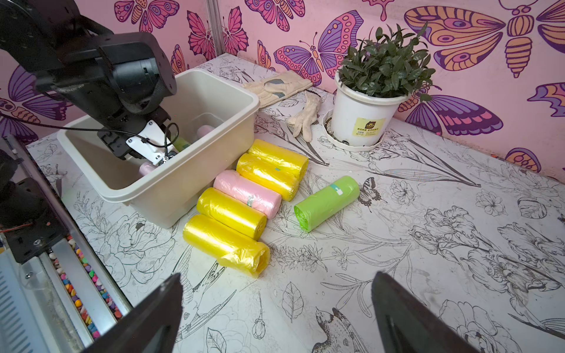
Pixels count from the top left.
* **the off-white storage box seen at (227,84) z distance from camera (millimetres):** 420
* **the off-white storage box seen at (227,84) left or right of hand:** left
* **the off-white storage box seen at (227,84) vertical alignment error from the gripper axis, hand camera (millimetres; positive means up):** +59
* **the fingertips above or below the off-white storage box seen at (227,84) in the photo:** below
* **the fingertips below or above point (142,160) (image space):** below
